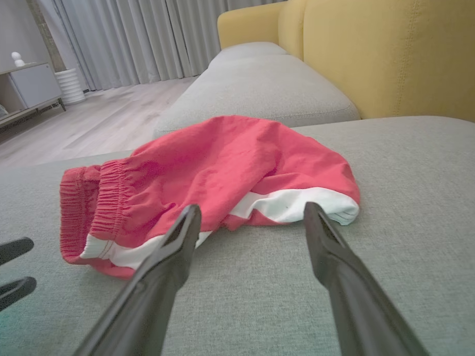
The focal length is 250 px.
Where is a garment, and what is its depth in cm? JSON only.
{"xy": [235, 164], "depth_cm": 25.1}
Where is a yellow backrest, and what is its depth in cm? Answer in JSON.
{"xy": [425, 50], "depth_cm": 48.8}
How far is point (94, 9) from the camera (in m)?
3.081
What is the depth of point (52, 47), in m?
2.738
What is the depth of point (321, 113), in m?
0.624
